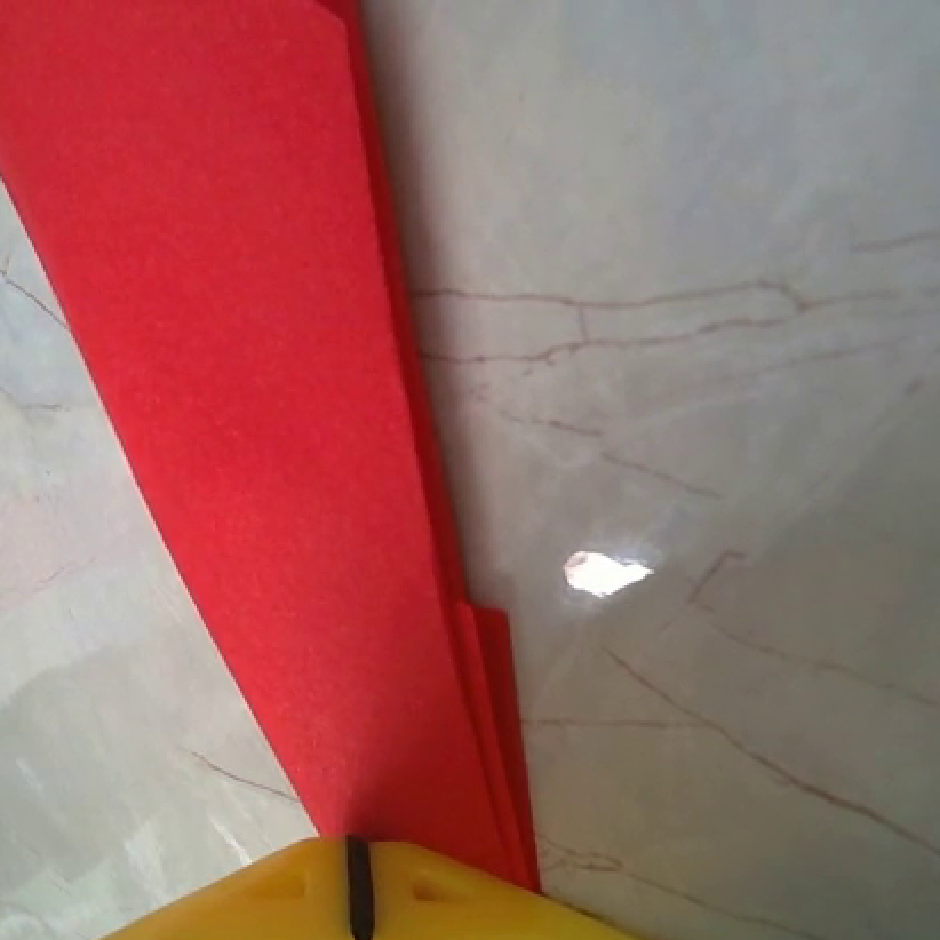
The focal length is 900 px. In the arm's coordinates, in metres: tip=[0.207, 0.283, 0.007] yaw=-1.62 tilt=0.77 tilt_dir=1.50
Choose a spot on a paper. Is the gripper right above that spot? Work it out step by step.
Paper: at (227, 341)
Spot straight below the gripper: (384, 877)
Gap right in the picture ≈ -0.017 m
Gap up in the picture ≈ 0.054 m
Picture right, in the arm's axes = (cos(yaw), sin(yaw)) = (cos(-1.62), sin(-1.62)) = (-0.049, -0.999)
Picture up, in the arm's axes = (-sin(yaw), cos(yaw)) = (0.999, -0.049)
Move = gap right × picture right + gap up × picture up = -0.017 × (-0.049, -0.999) + 0.054 × (0.999, -0.049) = (0.055, 0.014) m
Goal = tip + move = (0.207, 0.283) + (0.055, 0.014) = (0.262, 0.297) m
Distance to move = √(0.055² + 0.014²) = 0.057 m
Lined up (within 0.02 m)? 0.057 ≥ 0.02, so no
